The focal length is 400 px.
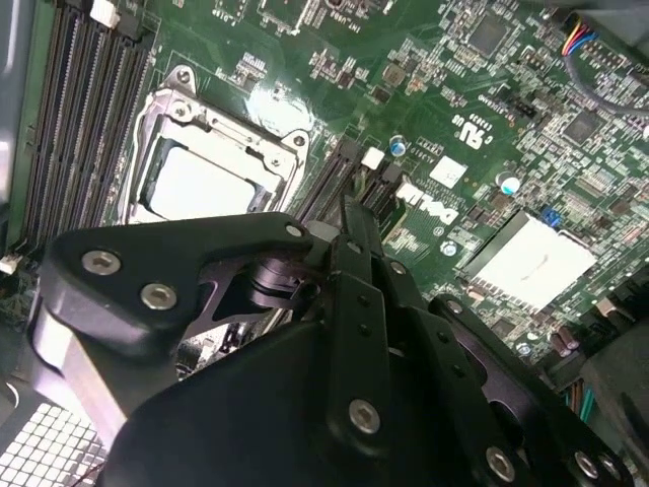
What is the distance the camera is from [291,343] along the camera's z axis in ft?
0.27

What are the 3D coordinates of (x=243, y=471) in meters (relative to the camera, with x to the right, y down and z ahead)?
(-0.011, 0.031, 0.054)

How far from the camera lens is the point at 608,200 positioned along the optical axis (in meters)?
0.19

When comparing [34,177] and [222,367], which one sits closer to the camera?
[222,367]

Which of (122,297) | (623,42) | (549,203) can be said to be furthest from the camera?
(549,203)

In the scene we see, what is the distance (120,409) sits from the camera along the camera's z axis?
2.42 inches

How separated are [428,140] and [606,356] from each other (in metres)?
0.14

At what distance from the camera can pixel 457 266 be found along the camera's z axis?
0.697 ft

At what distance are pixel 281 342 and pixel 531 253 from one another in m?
0.16

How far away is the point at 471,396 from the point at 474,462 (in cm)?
1.8

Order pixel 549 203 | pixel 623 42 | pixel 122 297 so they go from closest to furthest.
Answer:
pixel 122 297 < pixel 623 42 < pixel 549 203

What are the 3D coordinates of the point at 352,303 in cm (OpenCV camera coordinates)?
(0.7, 1.4, 9.2)

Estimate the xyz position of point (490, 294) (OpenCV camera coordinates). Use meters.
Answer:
(0.092, 0.030, 0.221)

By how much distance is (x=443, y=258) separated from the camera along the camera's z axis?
0.692 ft

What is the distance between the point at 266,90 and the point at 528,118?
4.27 inches

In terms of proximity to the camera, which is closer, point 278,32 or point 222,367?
point 222,367

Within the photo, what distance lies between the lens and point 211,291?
98 millimetres

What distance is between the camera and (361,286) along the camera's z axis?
0.10 metres

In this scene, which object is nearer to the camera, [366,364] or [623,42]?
[366,364]

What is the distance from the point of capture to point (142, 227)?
0.09 meters

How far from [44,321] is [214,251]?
0.113ft

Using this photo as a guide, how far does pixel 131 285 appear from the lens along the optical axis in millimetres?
71
